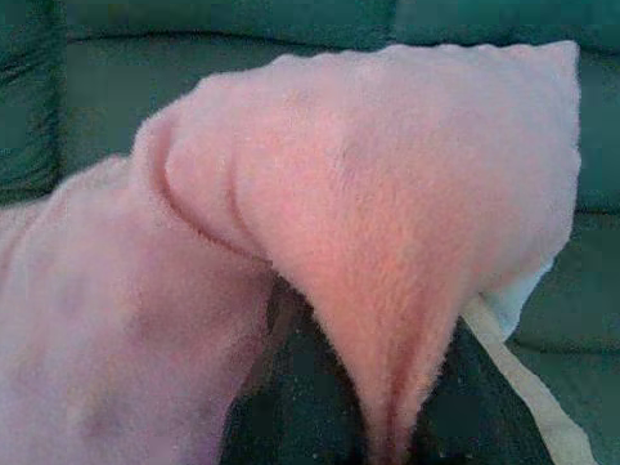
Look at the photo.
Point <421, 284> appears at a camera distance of 6.3 centimetres.
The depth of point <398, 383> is 6.2 centimetres.
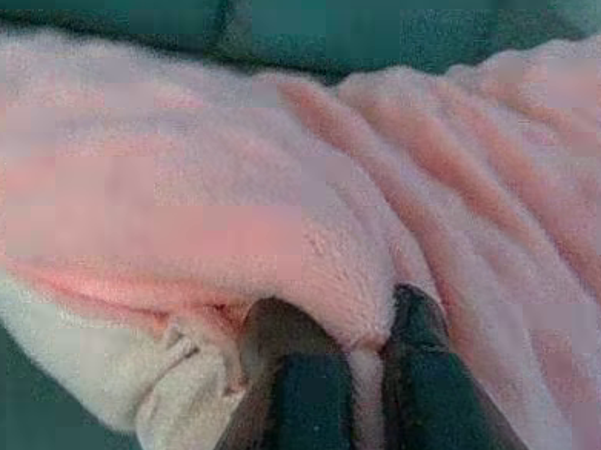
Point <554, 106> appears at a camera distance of 16.5 centimetres.
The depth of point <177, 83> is 13.3 centimetres.
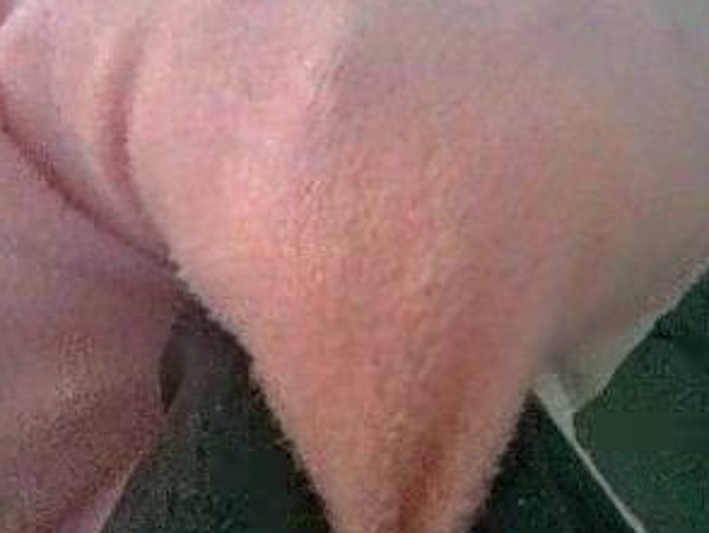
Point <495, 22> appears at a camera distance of 7.3 centimetres.
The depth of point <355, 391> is 6.4 centimetres.
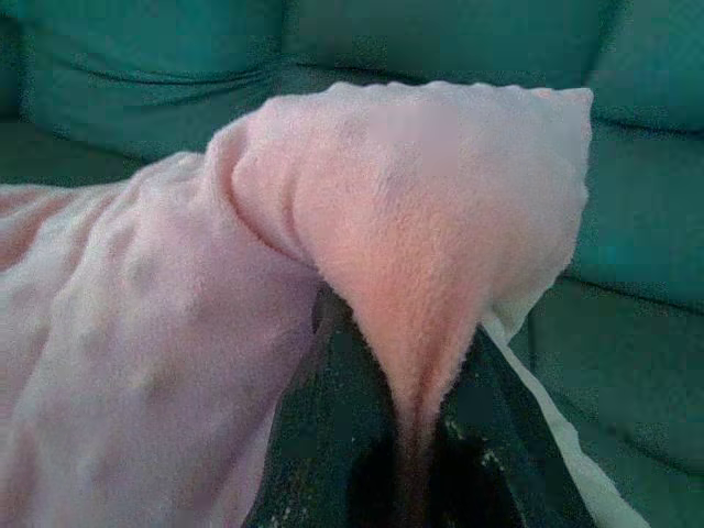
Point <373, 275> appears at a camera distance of 6.8 centimetres.
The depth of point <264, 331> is 9.7 centimetres.
